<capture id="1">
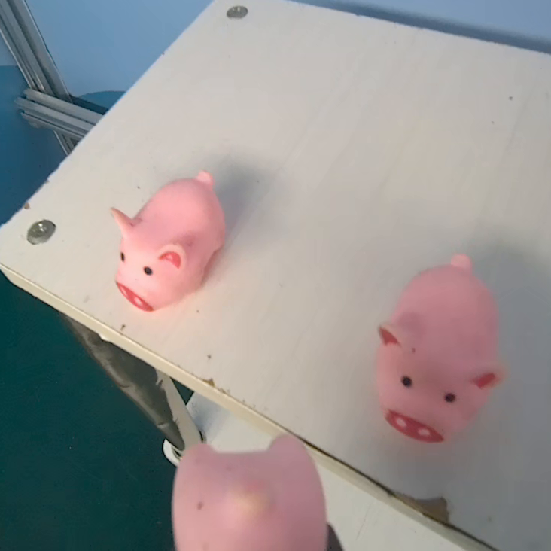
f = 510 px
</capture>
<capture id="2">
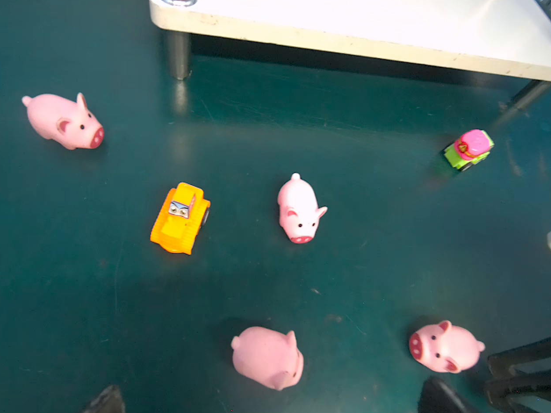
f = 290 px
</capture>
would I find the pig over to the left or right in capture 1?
left

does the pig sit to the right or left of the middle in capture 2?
left

